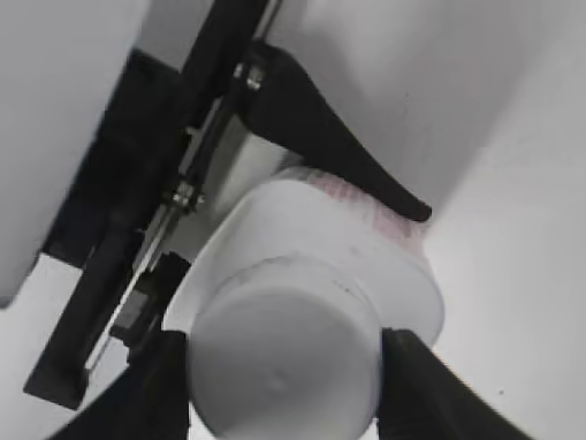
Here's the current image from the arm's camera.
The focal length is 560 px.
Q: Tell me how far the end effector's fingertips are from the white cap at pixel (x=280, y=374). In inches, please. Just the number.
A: 0.6
